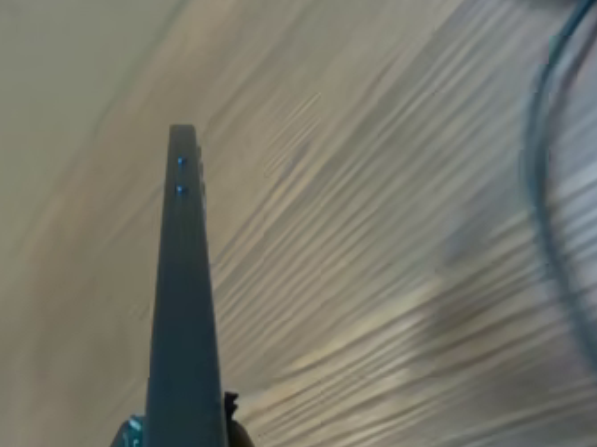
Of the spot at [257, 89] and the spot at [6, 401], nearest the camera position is the spot at [257, 89].
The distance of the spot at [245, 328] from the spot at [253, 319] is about 1cm.
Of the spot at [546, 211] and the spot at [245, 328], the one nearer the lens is the spot at [546, 211].
